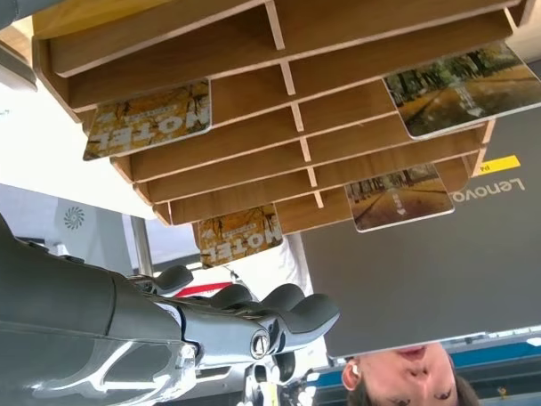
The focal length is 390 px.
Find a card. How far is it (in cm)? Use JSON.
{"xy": [478, 85], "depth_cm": 16.2}
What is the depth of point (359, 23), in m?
0.16
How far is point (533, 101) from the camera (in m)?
0.15
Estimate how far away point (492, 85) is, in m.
0.16
